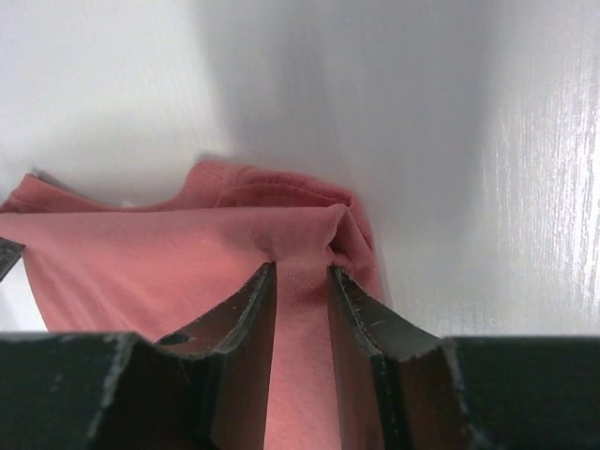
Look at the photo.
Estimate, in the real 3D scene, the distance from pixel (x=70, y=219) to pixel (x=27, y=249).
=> Close to 0.062 m.
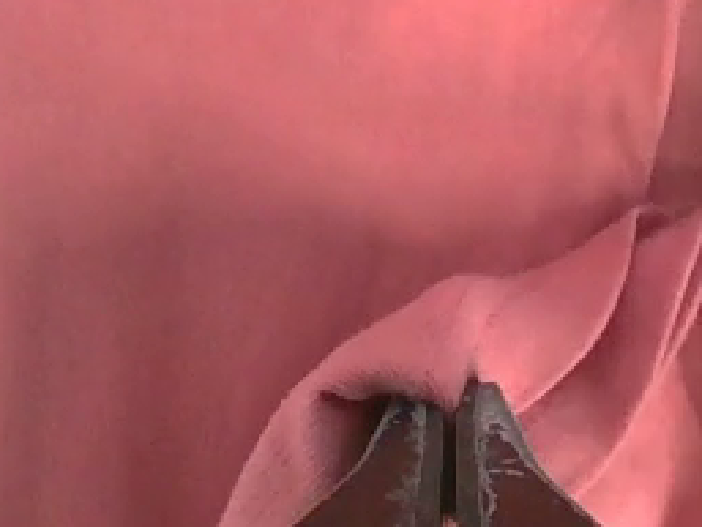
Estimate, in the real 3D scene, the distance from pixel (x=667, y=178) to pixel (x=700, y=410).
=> Close to 0.047 m.
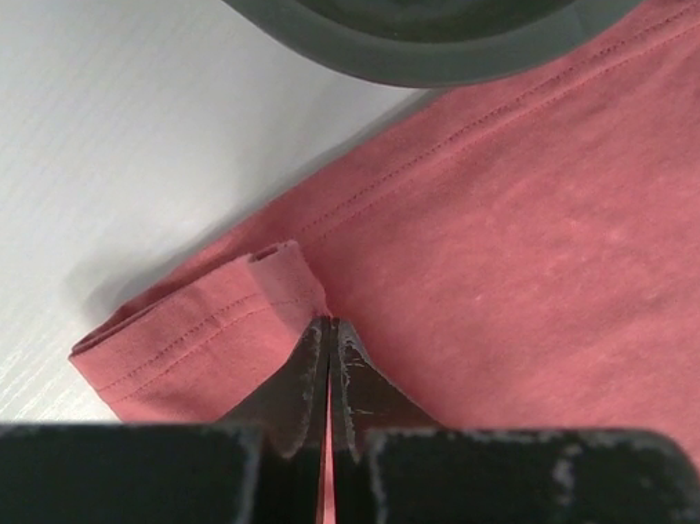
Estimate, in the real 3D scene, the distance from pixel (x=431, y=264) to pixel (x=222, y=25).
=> Close to 0.103 m.
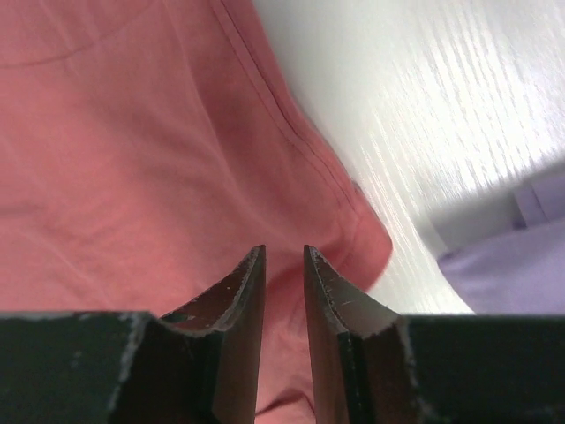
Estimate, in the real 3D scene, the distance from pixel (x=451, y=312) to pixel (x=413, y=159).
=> Close to 0.095 m.
